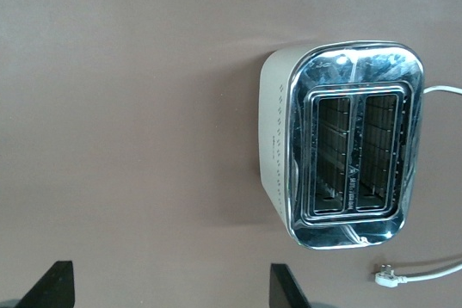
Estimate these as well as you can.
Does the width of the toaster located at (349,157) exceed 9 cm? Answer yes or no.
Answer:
Yes.
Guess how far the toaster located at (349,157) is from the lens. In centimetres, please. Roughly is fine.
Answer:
38 cm, roughly.
